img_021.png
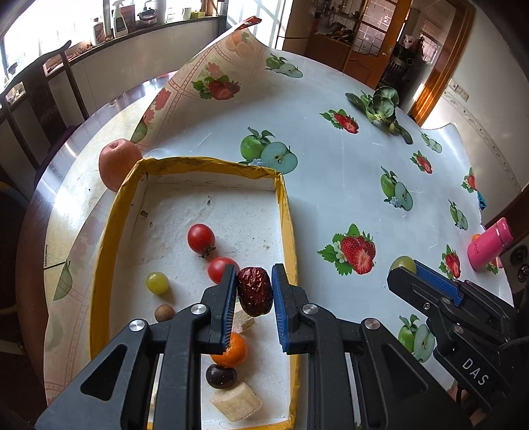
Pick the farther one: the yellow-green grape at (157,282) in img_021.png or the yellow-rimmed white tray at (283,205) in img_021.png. the yellow-rimmed white tray
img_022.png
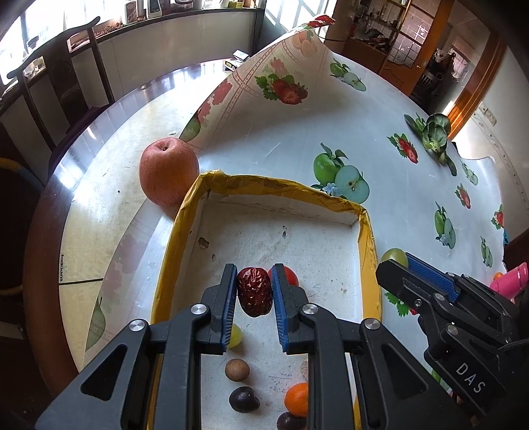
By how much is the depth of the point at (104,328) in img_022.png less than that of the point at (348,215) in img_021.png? 16.4 centimetres
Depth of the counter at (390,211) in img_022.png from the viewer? 26.3 centimetres
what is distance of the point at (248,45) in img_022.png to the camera 122.1 centimetres
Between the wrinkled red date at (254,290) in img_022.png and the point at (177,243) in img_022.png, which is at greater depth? the point at (177,243) in img_022.png
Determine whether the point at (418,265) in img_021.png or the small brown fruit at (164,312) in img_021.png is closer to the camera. the point at (418,265) in img_021.png
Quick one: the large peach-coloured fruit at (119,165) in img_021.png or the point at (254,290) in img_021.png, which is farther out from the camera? the large peach-coloured fruit at (119,165) in img_021.png
